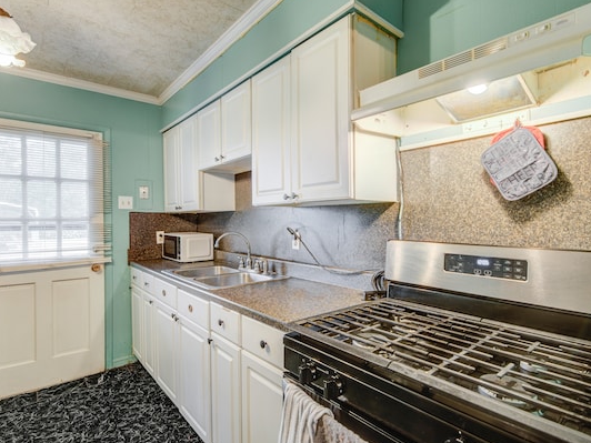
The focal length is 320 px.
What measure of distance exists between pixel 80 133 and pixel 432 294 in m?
2.92

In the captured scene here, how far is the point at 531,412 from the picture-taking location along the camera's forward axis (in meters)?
0.62

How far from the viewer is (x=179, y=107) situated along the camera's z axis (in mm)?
2734

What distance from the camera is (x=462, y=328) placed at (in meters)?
1.07

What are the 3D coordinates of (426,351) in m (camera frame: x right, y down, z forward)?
(0.36, 0.35, 0.88)

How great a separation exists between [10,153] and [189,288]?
6.13 feet

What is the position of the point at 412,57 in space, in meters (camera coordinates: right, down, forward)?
(0.53, -0.74, 1.46)

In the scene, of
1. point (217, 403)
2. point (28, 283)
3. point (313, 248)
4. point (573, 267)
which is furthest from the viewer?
point (28, 283)

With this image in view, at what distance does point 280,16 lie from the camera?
1.64 m

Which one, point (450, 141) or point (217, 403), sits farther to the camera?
point (217, 403)

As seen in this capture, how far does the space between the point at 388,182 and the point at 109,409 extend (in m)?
2.34

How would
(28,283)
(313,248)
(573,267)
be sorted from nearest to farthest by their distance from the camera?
(573,267)
(313,248)
(28,283)

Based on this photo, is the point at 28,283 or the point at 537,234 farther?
the point at 28,283

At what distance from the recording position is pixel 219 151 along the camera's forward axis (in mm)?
2195

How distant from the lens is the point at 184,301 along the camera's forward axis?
1.90 metres

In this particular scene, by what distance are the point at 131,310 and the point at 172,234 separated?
2.56ft

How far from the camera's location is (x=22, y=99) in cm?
247

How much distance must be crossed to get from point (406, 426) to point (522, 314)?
614mm

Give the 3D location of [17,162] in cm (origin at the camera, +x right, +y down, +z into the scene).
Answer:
(-211, -45, 244)

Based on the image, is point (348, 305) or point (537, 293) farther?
point (348, 305)

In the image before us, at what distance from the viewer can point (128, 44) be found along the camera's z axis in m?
2.14

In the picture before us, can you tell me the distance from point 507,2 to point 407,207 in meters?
0.83

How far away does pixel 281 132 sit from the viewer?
1651mm
